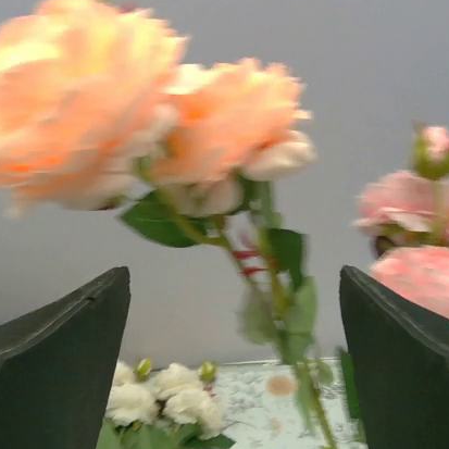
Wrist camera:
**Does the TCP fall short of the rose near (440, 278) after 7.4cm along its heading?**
No.

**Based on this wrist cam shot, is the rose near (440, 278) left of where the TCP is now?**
No.

